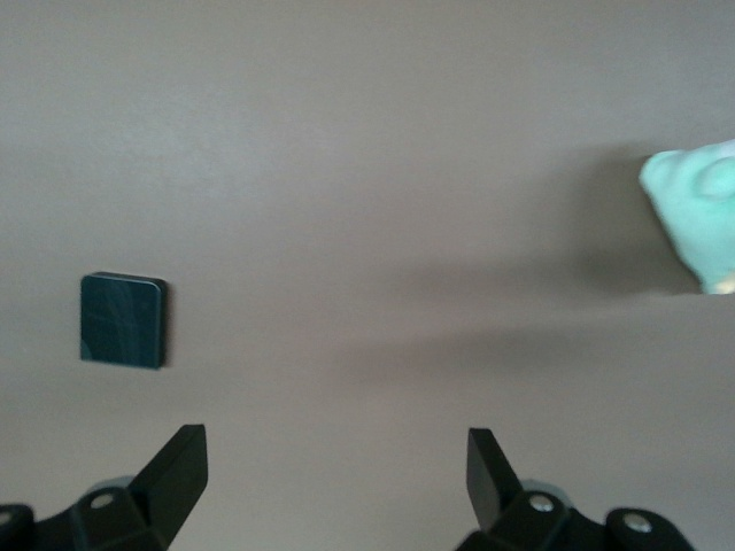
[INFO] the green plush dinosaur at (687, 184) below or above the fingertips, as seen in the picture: above
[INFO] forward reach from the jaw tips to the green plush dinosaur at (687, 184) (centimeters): 18
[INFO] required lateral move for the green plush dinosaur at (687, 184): right
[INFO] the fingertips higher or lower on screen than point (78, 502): higher
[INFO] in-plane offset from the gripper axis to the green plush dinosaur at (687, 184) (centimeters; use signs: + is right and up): (25, 11)
